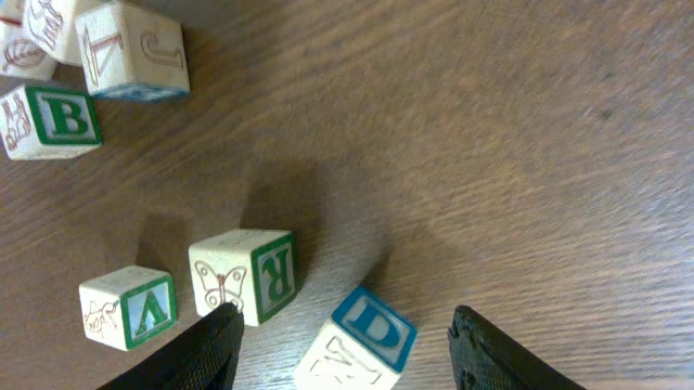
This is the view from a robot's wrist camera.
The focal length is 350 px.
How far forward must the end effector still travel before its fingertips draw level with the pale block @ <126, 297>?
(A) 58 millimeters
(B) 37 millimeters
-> A
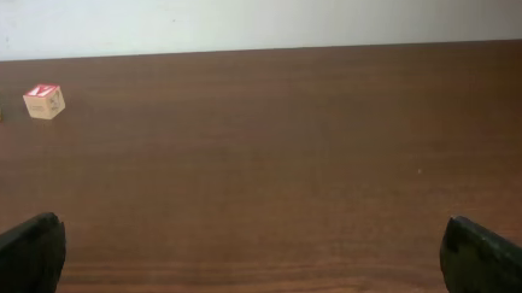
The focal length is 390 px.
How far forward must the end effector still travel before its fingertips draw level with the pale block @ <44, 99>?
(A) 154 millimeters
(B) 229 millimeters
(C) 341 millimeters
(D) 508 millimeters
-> C
